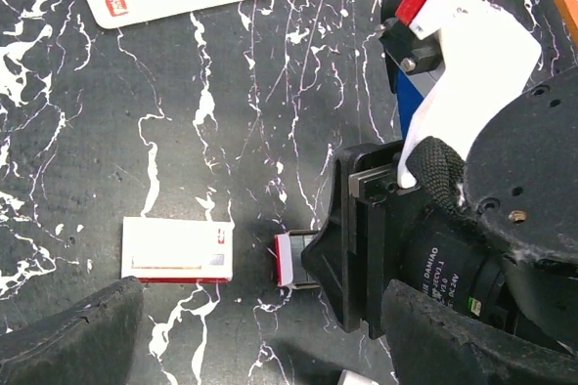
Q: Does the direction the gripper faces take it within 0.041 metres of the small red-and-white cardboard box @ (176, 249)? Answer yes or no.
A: no
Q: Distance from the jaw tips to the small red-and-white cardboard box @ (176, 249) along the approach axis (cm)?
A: about 8.2 centimetres
